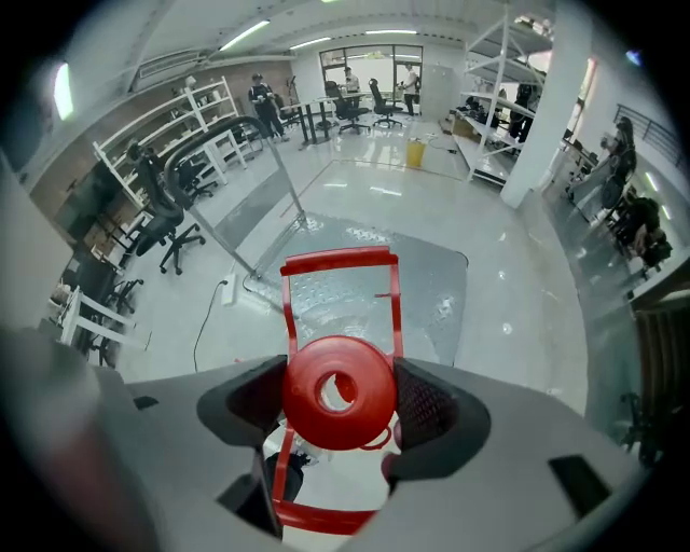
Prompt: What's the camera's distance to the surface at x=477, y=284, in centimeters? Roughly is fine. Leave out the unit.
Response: 86

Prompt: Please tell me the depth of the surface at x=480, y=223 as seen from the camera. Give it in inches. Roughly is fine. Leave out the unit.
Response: 44

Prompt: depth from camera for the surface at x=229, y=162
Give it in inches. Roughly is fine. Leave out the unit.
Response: 107

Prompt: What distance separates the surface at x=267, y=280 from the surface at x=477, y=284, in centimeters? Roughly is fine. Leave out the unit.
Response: 123

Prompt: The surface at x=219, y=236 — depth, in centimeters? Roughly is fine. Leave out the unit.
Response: 54

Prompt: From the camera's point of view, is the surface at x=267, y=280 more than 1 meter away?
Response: No

